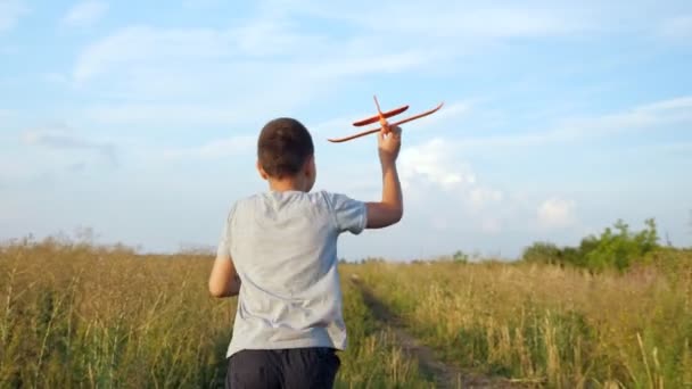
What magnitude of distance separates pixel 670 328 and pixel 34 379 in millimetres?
5668

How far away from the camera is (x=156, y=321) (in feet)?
26.2

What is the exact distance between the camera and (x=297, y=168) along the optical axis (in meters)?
3.37

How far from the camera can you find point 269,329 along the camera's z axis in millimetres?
3193

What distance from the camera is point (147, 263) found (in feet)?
37.6

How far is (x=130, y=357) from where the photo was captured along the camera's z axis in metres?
6.68

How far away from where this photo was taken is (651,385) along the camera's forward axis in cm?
765

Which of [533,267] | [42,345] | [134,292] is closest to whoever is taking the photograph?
[42,345]

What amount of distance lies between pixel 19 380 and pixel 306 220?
12.6 ft

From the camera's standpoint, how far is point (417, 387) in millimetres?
8930

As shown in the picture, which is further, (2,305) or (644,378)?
(644,378)

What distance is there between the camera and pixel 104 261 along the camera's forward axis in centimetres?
935

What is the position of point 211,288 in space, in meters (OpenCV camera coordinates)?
(-0.54, 0.38, 3.54)

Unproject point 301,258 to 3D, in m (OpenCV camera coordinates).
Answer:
(-0.17, 0.24, 3.26)

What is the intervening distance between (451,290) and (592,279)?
509cm

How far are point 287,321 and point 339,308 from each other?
0.20 metres

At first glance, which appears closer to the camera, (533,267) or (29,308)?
(29,308)

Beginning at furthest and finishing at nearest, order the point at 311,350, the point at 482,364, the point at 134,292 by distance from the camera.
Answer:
the point at 482,364
the point at 134,292
the point at 311,350

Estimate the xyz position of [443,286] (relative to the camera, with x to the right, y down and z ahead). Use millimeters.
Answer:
(2308, 2173, 21031)

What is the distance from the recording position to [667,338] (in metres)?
8.20

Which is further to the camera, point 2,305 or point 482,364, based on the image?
point 482,364

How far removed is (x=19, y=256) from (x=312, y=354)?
5.30 m

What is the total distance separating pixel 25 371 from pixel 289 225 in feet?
12.1
